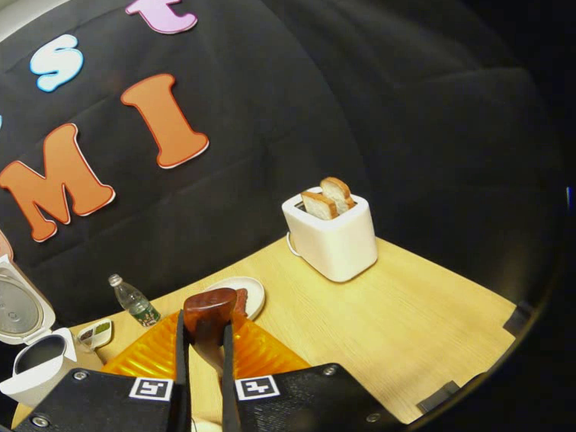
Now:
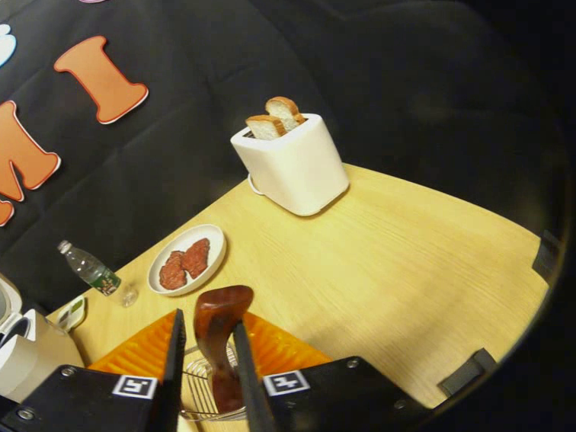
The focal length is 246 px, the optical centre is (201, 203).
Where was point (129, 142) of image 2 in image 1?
[185, 188]
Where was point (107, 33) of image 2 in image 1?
[175, 71]
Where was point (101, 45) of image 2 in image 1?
[169, 84]
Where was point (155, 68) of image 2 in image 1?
[218, 119]
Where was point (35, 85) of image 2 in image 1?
[99, 113]
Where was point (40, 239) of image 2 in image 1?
[77, 261]
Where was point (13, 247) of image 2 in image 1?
[46, 262]
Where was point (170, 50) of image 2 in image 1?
[234, 104]
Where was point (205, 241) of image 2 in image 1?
[244, 290]
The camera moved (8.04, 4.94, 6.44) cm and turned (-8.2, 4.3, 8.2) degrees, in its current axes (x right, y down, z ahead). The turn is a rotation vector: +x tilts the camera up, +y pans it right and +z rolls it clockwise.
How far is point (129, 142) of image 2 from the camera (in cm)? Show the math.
Match in image 1: (185, 188)
Lens distortion: too large to triangulate
Depth by eye ≈ 62.5 cm
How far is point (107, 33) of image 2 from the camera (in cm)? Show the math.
Match in image 1: (175, 71)
Lens distortion: too large to triangulate
Depth by eye ≈ 48.6 cm
